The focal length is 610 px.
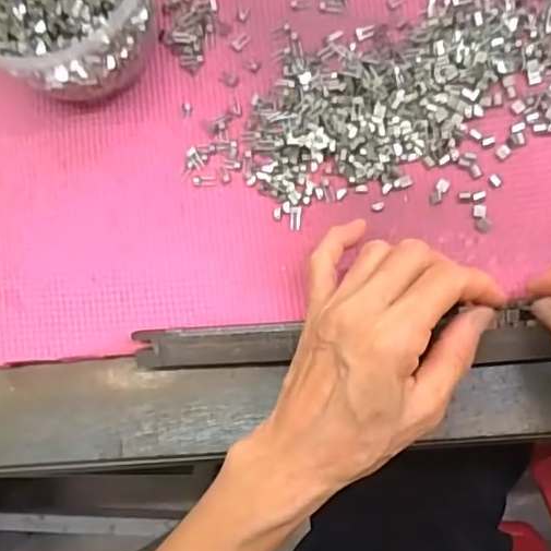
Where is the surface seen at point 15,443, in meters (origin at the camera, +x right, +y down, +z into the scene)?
(-0.151, 0.101, 0.363)

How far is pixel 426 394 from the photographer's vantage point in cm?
27.1

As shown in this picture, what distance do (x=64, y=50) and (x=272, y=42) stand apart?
0.11m

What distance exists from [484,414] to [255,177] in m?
0.18

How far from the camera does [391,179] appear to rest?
355 millimetres

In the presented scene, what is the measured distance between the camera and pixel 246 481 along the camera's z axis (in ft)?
0.91

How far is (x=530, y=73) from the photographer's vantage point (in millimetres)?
359

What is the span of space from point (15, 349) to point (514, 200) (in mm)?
291

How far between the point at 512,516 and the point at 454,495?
56.9 centimetres

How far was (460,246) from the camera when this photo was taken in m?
0.34

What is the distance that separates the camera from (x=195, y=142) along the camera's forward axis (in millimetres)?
384

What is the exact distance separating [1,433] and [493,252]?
300mm

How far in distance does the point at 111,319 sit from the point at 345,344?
15.5 cm

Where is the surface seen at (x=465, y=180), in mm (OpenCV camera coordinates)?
(106, -49, 348)

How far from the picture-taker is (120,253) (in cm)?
37.3

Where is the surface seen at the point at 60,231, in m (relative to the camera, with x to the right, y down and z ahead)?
(-0.121, -0.020, 0.383)

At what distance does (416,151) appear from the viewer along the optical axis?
14.04 inches

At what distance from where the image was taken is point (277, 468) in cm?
27.2
